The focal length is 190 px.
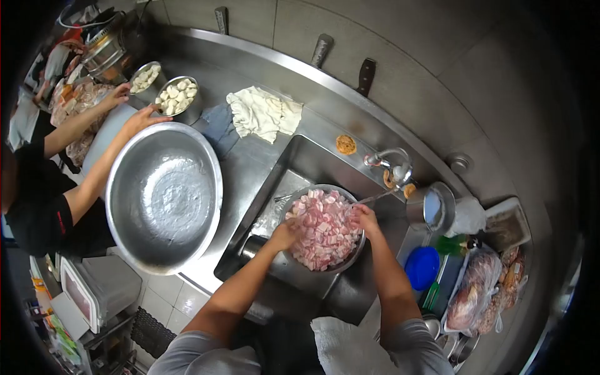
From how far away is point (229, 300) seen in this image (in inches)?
14.18

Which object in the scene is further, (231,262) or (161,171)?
(231,262)

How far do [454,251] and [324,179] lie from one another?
66.7 centimetres

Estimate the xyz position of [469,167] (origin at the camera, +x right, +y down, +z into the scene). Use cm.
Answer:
(55.5, -7.4, 42.7)

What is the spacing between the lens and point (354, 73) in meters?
0.41

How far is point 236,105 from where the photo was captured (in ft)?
1.78

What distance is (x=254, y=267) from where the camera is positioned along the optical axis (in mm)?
453

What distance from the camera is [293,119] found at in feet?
1.96

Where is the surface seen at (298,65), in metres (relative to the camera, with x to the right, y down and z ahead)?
(0.005, -0.346, 0.455)

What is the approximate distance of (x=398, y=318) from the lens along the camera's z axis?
0.966 feet

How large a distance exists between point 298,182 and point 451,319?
2.946 feet

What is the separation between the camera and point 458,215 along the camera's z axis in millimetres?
481

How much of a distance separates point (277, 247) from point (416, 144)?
515mm

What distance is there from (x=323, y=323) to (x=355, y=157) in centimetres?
50.9

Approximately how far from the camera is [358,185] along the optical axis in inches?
33.64

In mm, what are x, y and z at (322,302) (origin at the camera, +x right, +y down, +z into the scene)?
(126, 552, 822)

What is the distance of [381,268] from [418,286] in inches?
10.67

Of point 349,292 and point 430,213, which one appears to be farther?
point 349,292

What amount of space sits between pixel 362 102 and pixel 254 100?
34.5cm

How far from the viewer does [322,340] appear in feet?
0.68
